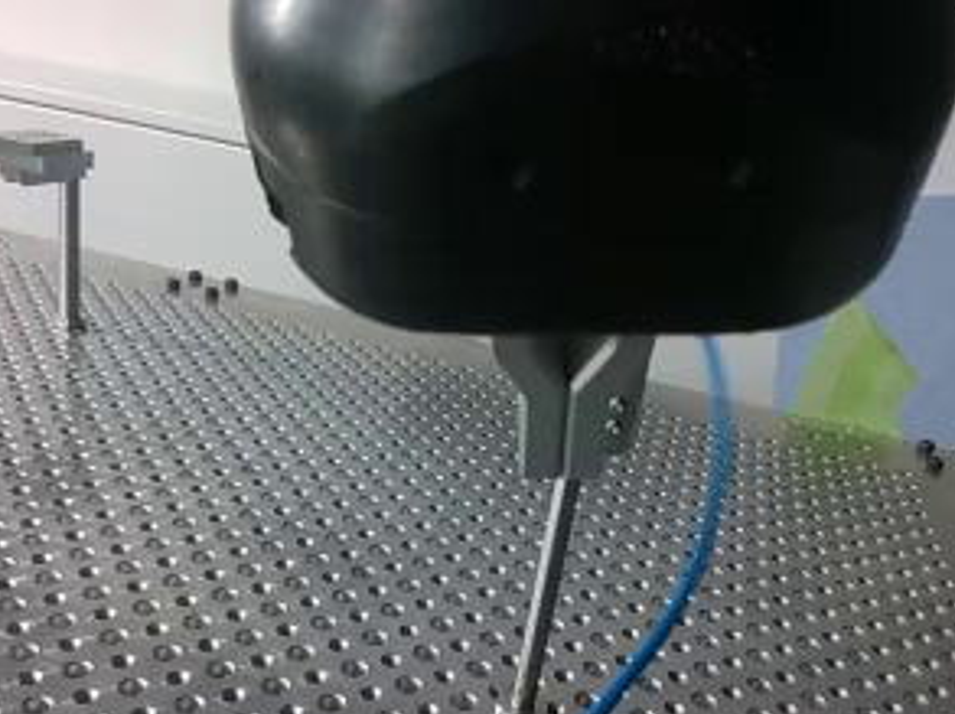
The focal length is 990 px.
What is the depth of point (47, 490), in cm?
42.3
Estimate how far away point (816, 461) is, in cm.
60.1
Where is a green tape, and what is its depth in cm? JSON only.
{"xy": [858, 379], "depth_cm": 68.5}
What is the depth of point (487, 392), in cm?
61.8
